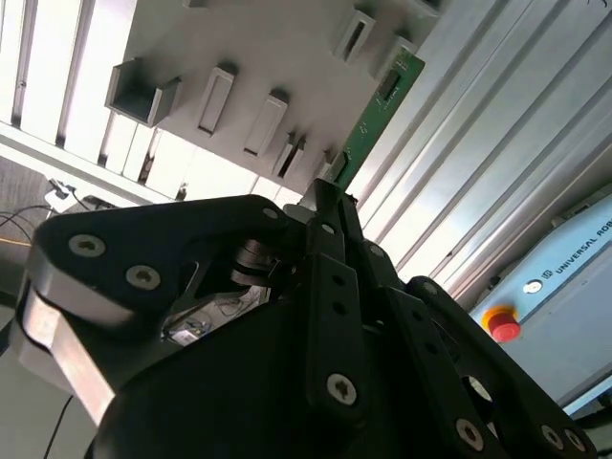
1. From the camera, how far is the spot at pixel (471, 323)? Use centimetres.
About 11 centimetres.
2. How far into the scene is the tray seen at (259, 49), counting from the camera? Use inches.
About 12 inches.
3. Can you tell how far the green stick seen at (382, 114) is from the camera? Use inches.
About 6 inches.
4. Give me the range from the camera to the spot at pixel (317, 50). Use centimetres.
About 30 centimetres.
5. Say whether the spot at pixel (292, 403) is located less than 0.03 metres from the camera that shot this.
No.
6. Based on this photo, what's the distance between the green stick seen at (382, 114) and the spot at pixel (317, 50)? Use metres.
About 0.16 metres.
